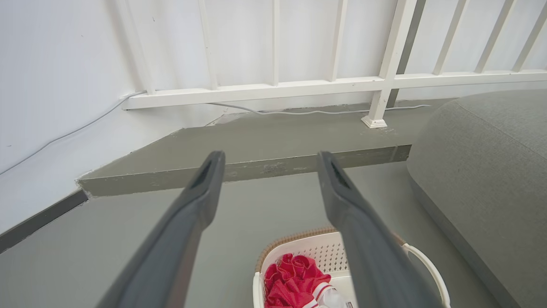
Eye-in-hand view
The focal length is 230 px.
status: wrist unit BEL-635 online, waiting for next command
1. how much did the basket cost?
can't tell from the photo
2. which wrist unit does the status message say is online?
the status message says wrist unit BEL-635 is online.
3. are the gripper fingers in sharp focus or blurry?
they look blurry
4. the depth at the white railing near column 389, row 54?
Estimated at 0.750 meters.
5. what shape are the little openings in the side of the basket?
small round holes
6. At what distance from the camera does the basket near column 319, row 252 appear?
Estimated at 0.478 meters.
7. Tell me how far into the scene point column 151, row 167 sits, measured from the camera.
It's 0.687 meters away.
